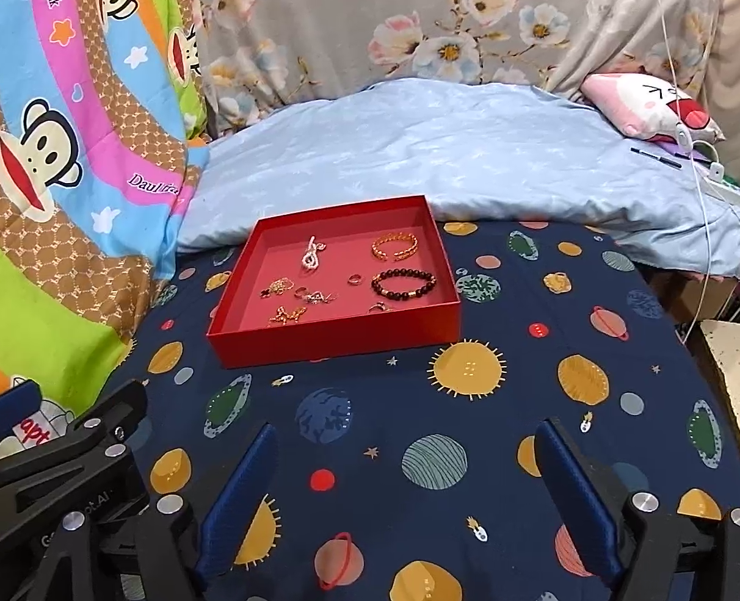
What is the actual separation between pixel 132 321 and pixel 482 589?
20.69 inches

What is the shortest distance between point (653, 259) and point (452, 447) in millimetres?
492

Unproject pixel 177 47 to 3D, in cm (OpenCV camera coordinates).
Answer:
(-56.6, -72.7, 79.7)

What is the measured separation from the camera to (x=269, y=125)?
1013mm

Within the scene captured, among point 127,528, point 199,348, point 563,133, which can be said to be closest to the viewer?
point 127,528

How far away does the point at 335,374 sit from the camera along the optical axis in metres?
0.344

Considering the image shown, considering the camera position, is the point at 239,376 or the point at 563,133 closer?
the point at 239,376

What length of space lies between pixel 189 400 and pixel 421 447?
235 mm

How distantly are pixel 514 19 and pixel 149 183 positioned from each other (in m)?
1.103

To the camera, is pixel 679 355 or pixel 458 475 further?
pixel 679 355

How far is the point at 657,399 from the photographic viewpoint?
26.0 centimetres

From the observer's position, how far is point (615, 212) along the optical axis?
0.490 metres

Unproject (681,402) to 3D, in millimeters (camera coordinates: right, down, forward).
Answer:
(284, 89, 250)

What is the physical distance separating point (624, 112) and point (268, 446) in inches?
45.22

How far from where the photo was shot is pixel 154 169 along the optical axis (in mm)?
646

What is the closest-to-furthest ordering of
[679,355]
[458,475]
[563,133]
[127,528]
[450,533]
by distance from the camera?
1. [127,528]
2. [450,533]
3. [458,475]
4. [679,355]
5. [563,133]

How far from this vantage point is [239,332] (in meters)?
0.335

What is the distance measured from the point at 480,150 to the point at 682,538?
741mm

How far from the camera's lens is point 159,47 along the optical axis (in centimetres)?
70.2

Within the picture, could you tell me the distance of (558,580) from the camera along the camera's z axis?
0.173 metres

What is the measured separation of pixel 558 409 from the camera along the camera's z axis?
0.277 metres

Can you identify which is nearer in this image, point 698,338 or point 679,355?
point 679,355

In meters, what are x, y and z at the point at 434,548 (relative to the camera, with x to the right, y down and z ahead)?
(0.040, 0.166, 0.211)
